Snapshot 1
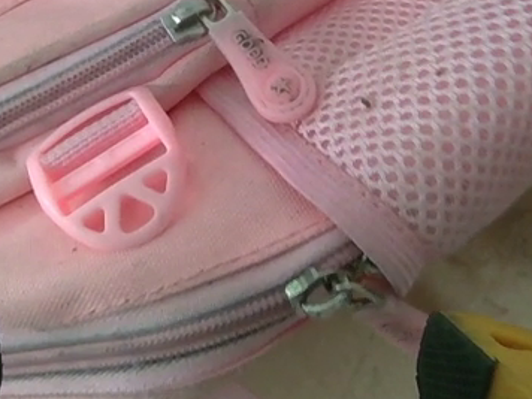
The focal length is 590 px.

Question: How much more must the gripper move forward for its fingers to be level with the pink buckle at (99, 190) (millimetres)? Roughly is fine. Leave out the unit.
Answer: 42

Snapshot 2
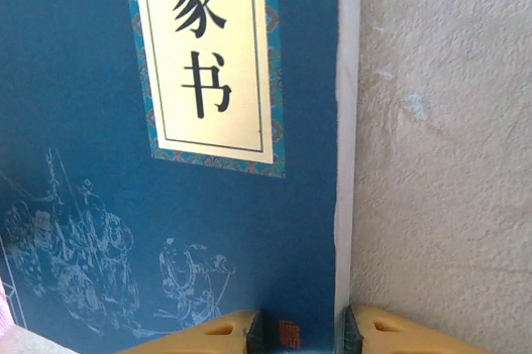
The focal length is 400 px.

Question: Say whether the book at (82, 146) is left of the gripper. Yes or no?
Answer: yes

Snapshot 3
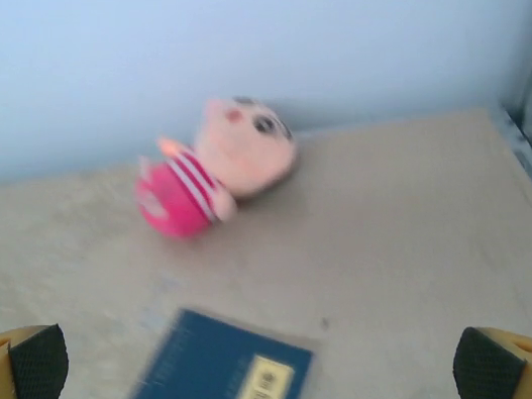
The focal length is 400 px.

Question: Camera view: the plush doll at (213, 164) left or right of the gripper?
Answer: left

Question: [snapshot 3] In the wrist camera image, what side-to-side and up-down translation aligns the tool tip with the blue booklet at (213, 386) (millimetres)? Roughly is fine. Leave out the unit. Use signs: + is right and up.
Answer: -36, -196

